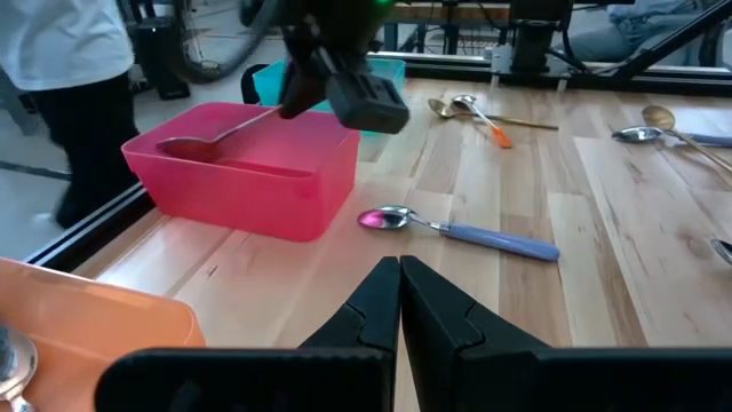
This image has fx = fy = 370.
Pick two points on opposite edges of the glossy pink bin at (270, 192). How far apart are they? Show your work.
Physical span ≈ 19.5 cm
Opposite edges: (125, 156), (353, 181)
Span in the image = √((353 − 125)² + (181 − 156)²) = 229 px
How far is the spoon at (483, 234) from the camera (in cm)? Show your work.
Physical span ≈ 16.0 cm
Opposite edges: (364, 212), (557, 248)
Span in the image = √((557 − 364)² + (248 − 212)²) = 196 px
Distance = focal length × physical span / span in the image = 370 × 16.0 / 196 = 30.2 cm
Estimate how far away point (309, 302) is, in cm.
25.7
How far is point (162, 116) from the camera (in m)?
2.83
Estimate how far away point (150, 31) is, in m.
2.93
